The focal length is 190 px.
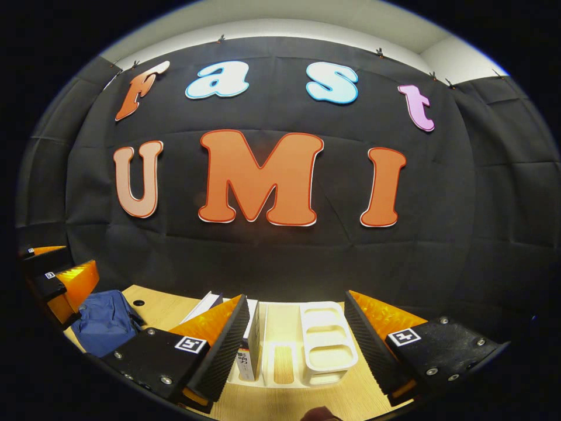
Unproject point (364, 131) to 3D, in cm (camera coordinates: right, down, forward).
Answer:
(27.2, -29.8, 52.6)

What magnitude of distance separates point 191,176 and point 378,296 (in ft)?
2.885

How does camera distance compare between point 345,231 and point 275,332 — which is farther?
point 345,231

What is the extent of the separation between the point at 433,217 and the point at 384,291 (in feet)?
1.326

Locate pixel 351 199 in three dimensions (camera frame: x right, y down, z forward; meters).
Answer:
(0.216, -0.038, 0.546)

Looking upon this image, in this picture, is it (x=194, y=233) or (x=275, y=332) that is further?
(x=194, y=233)

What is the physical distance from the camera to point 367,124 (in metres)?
0.524

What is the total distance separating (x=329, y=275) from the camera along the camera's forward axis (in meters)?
0.621

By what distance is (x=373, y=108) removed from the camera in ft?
1.707

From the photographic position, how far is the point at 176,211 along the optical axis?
0.549 meters

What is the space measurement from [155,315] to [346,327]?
2.121 feet

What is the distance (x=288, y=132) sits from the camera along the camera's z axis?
0.516m

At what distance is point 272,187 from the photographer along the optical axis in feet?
1.719

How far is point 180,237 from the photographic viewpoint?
57.4 centimetres

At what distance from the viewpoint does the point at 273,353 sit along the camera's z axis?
374 mm

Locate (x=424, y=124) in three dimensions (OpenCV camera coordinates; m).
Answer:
(0.585, -0.409, 0.525)

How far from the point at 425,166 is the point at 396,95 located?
0.356 metres

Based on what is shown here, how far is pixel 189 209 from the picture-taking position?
1.791 ft

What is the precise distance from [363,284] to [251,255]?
17.63 inches

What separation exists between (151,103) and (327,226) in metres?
0.858
